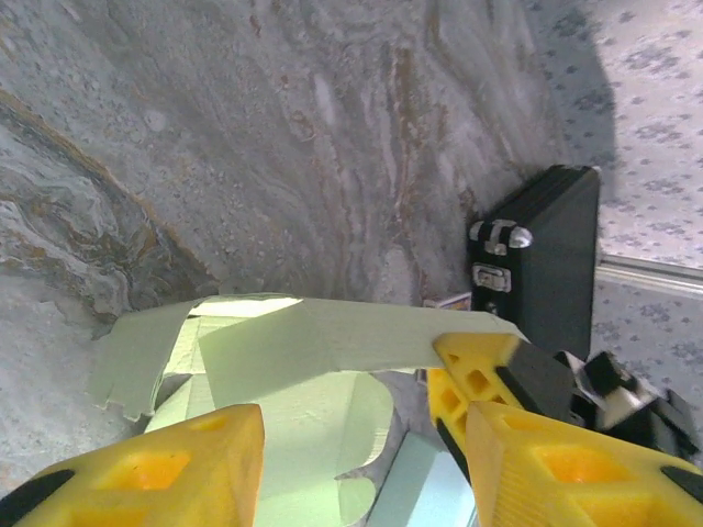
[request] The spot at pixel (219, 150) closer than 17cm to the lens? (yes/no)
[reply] No.
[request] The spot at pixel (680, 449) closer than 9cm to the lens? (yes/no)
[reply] No.
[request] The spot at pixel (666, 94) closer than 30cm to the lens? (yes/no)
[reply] No.
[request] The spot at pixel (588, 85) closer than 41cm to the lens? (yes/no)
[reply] No.
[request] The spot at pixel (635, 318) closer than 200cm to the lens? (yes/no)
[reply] Yes.
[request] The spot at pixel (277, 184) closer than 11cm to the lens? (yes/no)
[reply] No.
